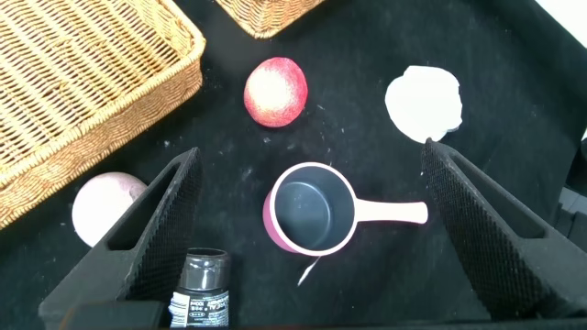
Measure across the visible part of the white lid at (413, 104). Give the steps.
Real span ≈ 10.8 cm
Edge pixels: (385, 104), (461, 104)
Span in the image = 461 − 385 = 76 px
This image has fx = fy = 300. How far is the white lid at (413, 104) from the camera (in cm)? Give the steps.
Distance from the camera = focal length × real span / span in the image = 300 × 10.8 / 76 = 42.6 cm
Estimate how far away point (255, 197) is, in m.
0.320
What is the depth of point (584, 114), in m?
0.516
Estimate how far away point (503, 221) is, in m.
0.081
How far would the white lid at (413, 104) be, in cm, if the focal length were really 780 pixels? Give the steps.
Distance from the camera = focal length × real span / span in the image = 780 × 10.8 / 76 = 110.8 cm
